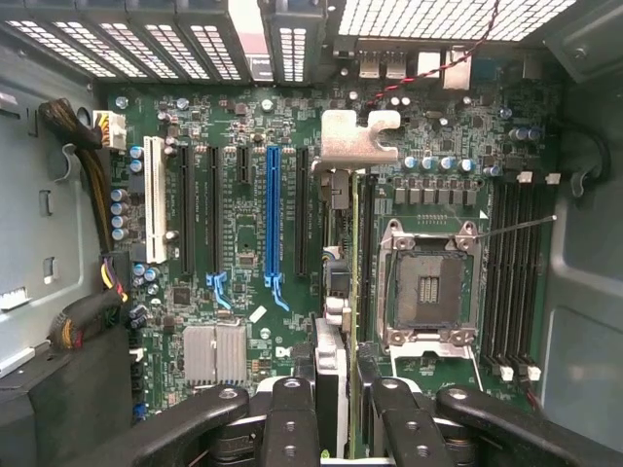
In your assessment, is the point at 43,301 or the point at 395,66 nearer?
the point at 43,301

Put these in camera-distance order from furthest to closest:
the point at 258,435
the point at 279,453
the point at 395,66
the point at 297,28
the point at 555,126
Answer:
the point at 555,126
the point at 395,66
the point at 297,28
the point at 258,435
the point at 279,453

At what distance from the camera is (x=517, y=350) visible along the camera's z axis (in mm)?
292

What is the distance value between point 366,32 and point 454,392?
0.203m

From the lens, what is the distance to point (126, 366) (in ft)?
0.844

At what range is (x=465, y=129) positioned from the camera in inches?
10.76

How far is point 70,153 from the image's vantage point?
0.733ft

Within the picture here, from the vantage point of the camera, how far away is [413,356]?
0.290m

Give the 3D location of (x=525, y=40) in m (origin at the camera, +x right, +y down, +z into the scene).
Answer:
(0.130, -0.120, 0.230)

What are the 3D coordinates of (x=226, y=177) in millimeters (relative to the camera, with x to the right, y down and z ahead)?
(-59, -43, 271)

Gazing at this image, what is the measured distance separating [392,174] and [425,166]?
0.076ft

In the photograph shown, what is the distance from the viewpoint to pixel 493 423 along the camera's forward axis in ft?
0.294

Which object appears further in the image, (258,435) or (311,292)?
(311,292)

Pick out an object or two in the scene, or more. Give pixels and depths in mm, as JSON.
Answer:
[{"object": "motherboard", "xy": [244, 244], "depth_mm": 277}, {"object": "CPU socket", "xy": [428, 286], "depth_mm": 284}]

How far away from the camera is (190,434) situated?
0.085m

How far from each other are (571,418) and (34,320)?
1.130 feet

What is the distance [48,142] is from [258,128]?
12.6 centimetres

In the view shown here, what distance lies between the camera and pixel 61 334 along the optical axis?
0.211 meters
